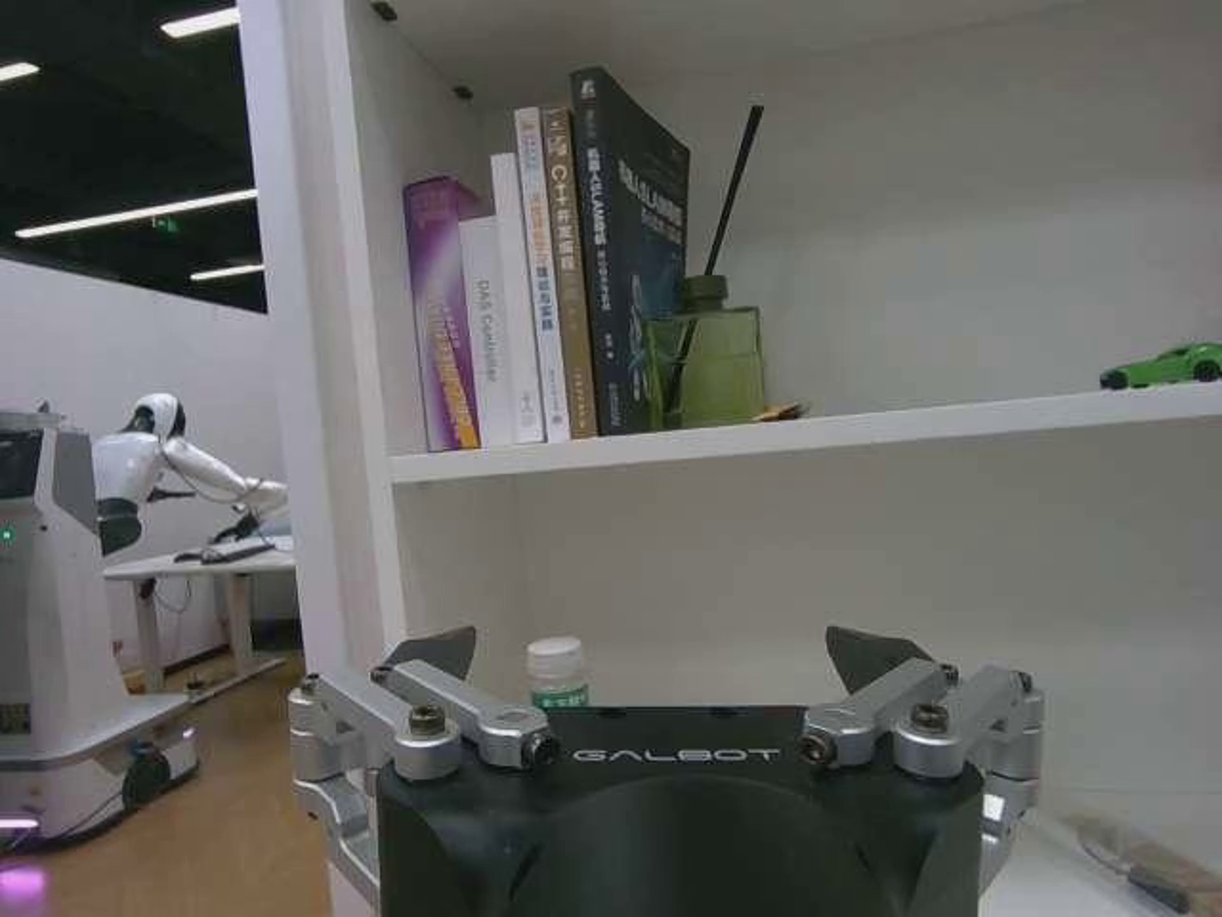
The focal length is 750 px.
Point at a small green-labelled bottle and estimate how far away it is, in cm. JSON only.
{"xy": [707, 362], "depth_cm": 57.5}
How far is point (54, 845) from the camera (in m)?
2.27
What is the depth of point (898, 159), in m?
0.65
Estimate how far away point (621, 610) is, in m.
0.73
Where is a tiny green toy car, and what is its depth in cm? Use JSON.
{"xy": [1194, 362], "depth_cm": 45.0}
